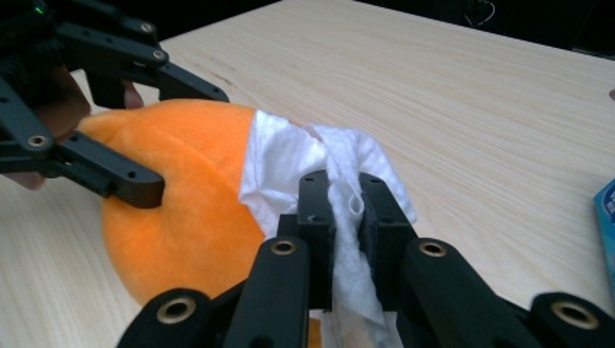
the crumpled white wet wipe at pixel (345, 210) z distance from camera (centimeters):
9.2
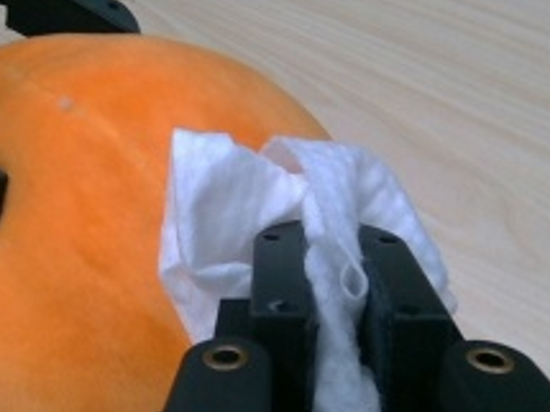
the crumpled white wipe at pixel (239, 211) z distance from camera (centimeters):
10.0
